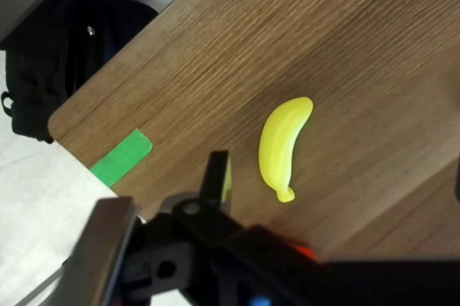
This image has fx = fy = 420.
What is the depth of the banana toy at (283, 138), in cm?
37.8
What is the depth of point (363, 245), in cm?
43.0
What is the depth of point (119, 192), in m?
0.39
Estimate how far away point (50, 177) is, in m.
1.14
